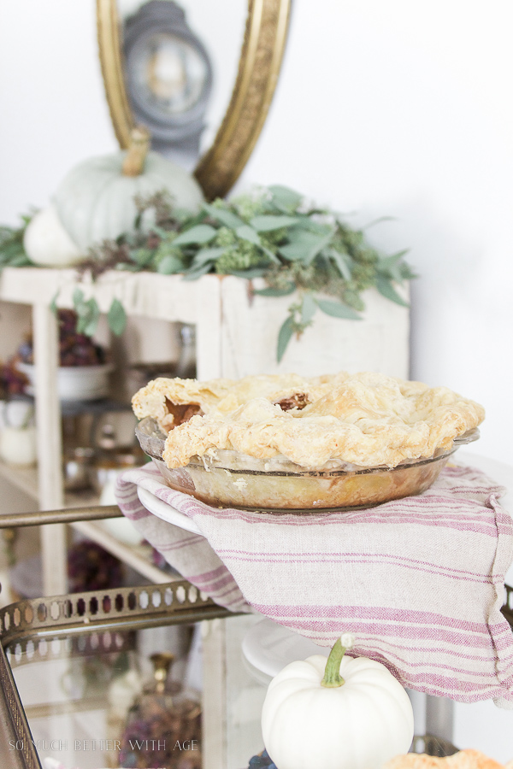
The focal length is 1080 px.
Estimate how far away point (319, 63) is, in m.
1.312
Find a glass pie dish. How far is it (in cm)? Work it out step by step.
Pixel: (292, 477)
Opposite edges: (159, 469), (433, 482)
Apparent span = sqrt((433 - 159)^2 + (482 - 469)^2) = 274 px
Actual span ≈ 21.2 cm
Distance = focal length * actual span / apparent span = 1080 * 21.2 / 274 = 83.6 cm
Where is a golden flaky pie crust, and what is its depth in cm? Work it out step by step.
Pixel: (315, 425)
Opposite edges: (135, 413), (481, 420)
Apparent span = sqrt((481 - 135)^2 + (420 - 413)^2) = 346 px
Actual span ≈ 27.3 cm
Distance = focal length * actual span / apparent span = 1080 * 27.3 / 346 = 85.2 cm
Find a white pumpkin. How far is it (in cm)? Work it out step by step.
Pixel: (116, 190)
Opposite edges: (58, 214), (181, 168)
Apparent span = sqrt((181 - 58)^2 + (214 - 168)^2) = 131 px
Actual span ≈ 16.7 cm
Distance = focal length * actual span / apparent span = 1080 * 16.7 / 131 = 137.7 cm
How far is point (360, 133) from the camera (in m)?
1.255
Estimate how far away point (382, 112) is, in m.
1.222
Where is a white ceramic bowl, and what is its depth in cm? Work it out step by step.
Pixel: (74, 381)
Opposite edges: (20, 370), (108, 384)
Apparent span = sqrt((108 - 20)^2 + (384 - 370)^2) = 89 px
Actual span ≈ 13.8 cm
Distance = focal length * actual span / apparent span = 1080 * 13.8 / 89 = 167.5 cm
